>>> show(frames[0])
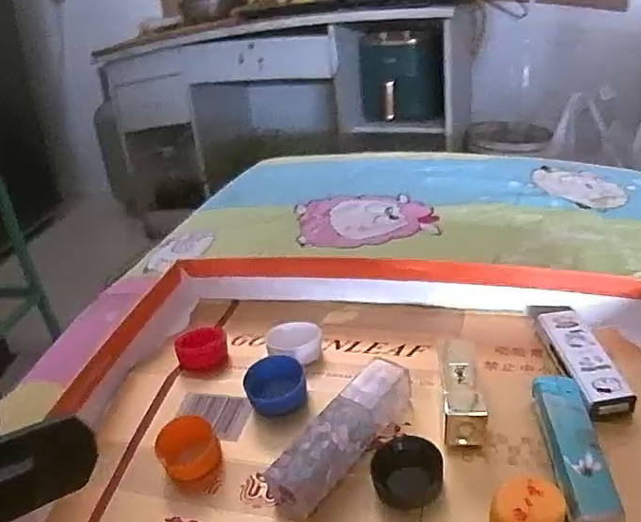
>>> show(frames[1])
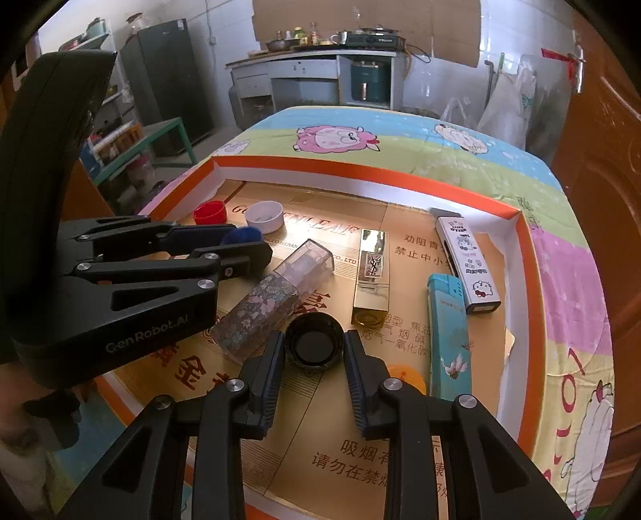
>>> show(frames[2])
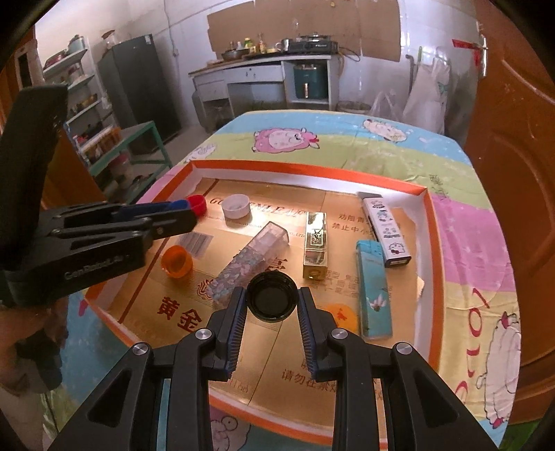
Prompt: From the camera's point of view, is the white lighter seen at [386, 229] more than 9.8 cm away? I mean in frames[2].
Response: yes

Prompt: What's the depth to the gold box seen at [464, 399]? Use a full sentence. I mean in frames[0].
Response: The distance between the lens and the gold box seen at [464, 399] is 24 cm.

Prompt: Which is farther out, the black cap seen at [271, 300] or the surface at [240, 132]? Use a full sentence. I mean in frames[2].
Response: Between the black cap seen at [271, 300] and the surface at [240, 132], the more distant from the lens is the surface at [240, 132].

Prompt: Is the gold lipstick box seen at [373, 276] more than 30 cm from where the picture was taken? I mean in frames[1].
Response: no

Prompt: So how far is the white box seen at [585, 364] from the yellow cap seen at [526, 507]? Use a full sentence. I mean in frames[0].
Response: The distance from the white box seen at [585, 364] to the yellow cap seen at [526, 507] is 10 cm.

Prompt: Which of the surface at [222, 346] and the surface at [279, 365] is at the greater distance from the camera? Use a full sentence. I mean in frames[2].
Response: Looking at the surface at [222, 346] and the surface at [279, 365], the one further back is the surface at [279, 365].

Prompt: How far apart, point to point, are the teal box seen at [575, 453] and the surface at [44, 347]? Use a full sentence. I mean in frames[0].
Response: Measured point to point, the teal box seen at [575, 453] and the surface at [44, 347] are 171 cm apart.

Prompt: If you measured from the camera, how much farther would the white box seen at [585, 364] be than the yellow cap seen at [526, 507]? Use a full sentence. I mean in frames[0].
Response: The depth gap between the yellow cap seen at [526, 507] and the farther white box seen at [585, 364] is 7 cm.

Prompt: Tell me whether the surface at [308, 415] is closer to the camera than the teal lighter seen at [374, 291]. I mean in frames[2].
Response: yes

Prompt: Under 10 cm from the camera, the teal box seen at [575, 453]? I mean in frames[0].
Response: no

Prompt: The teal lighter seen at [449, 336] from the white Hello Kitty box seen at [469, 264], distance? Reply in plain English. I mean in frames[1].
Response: Straight-line distance, the teal lighter seen at [449, 336] to the white Hello Kitty box seen at [469, 264]: 5 cm.

